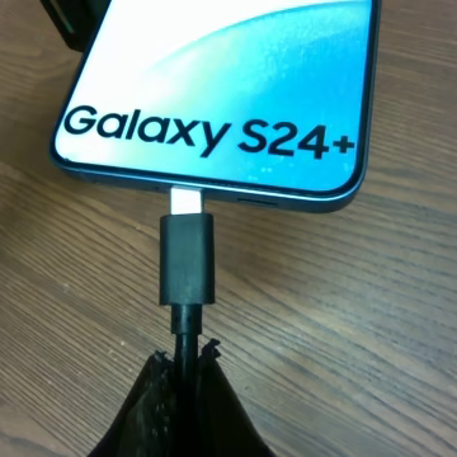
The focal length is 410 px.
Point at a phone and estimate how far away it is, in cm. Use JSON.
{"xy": [217, 105], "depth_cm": 9.8}
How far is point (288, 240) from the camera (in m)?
0.30
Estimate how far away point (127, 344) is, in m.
0.30
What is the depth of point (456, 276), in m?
0.26
